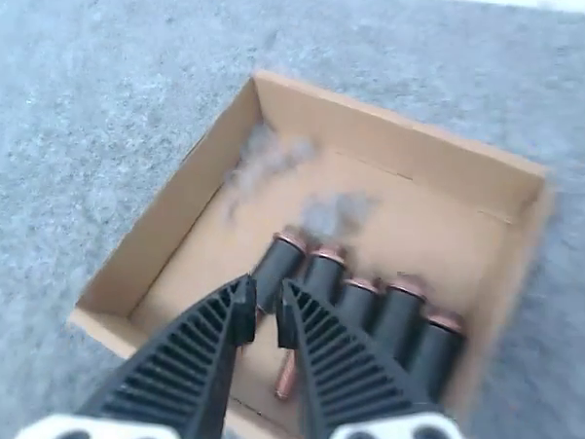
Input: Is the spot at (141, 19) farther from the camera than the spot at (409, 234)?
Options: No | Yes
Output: Yes
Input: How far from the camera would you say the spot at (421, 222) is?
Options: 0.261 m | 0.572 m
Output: 0.261 m
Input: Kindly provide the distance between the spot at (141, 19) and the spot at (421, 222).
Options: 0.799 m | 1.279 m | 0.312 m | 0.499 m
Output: 0.312 m
